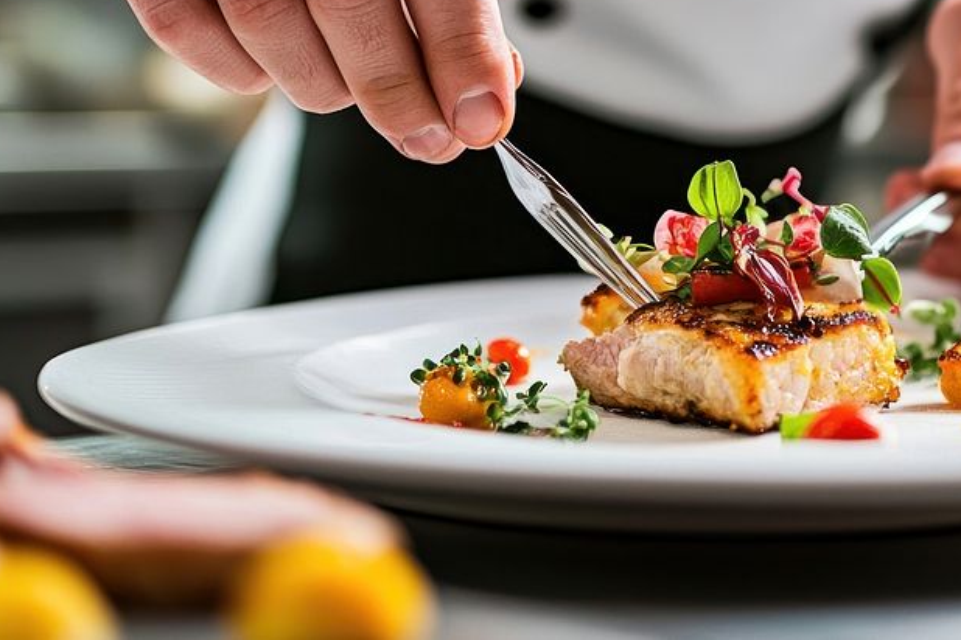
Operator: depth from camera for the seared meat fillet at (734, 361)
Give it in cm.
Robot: 52.4
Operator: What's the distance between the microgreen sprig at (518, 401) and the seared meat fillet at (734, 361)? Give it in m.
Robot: 0.058
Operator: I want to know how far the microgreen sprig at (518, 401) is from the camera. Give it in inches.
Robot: 21.7
